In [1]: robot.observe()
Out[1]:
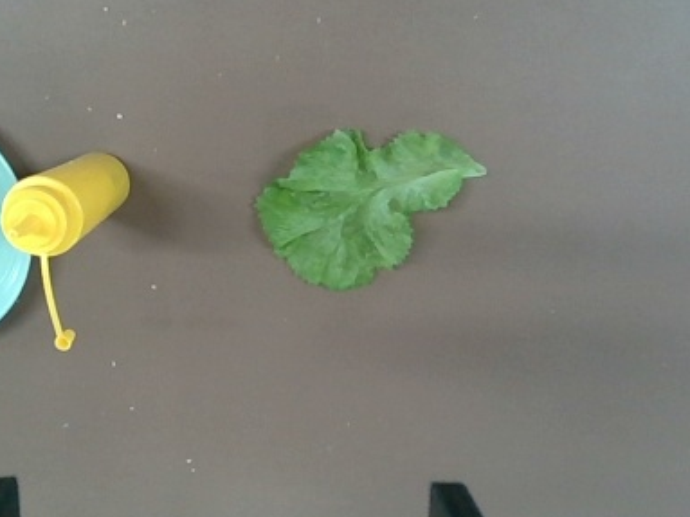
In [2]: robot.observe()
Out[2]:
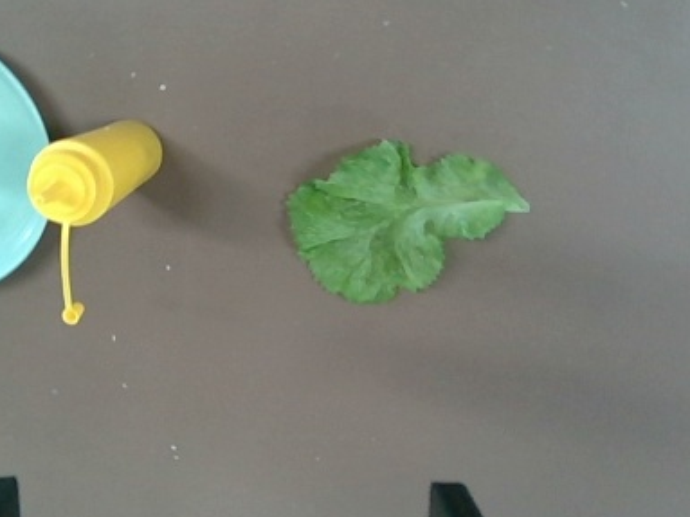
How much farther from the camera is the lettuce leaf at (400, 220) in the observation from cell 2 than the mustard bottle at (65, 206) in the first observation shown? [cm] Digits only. 11
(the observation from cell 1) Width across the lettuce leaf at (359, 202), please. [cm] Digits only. 15
